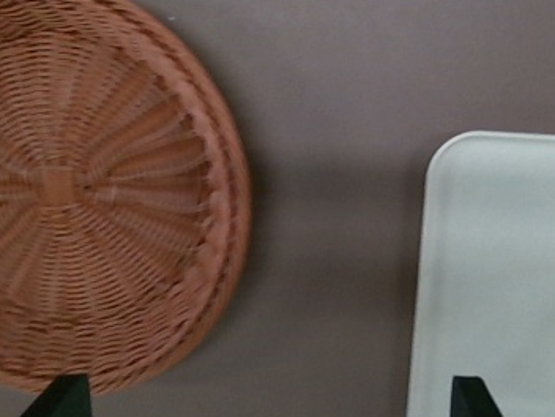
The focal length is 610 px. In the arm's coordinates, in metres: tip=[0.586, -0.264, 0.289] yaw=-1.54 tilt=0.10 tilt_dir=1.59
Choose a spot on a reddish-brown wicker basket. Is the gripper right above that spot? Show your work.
Reddish-brown wicker basket: pixel (44, 195)
Where the gripper would land: (340, 195)
Gap right in the picture ≈ -0.217 m
Gap up in the picture ≈ 0.002 m
Picture right, in the arm's axes = (cos(yaw), sin(yaw)) = (cos(-1.54), sin(-1.54)) = (0.031, -1.000)
Picture up, in the arm's axes = (-sin(yaw), cos(yaw)) = (1.000, 0.031)
Move = gap right × picture right + gap up × picture up = -0.217 × (0.031, -1.000) + 0.002 × (1.000, 0.031) = (-0.005, 0.217) m
Goal = tip + move = (0.586, -0.264) + (-0.005, 0.217) = (0.581, -0.047) m
Length of the move = √((-0.005)² + 0.217²) = 0.217 m
Lined up (within 0.02 m)? 0.217 ≥ 0.02, so no
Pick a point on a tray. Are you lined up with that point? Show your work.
Tray: pixel (532, 220)
Where the gripper would land: (340, 195)
Gap right in the picture ≈ 0.137 m
Gap up in the picture ≈ -0.018 m
Picture right, in the arm's axes = (cos(yaw), sin(yaw)) = (cos(-1.54), sin(-1.54)) = (0.031, -1.000)
Picture up, in the arm's axes = (-sin(yaw), cos(yaw)) = (1.000, 0.031)
Move = gap right × picture right + gap up × picture up = 0.137 × (0.031, -1.000) + (-0.018) × (1.000, 0.031) = (-0.014, -0.138) m
Goal = tip + move = (0.586, -0.264) + (-0.014, -0.138) = (0.572, -0.402) m
Length of the move = √((-0.014)² + (-0.138)²) = 0.139 m
Lined up (within 0.02 m)? 0.139 ≥ 0.02, so no
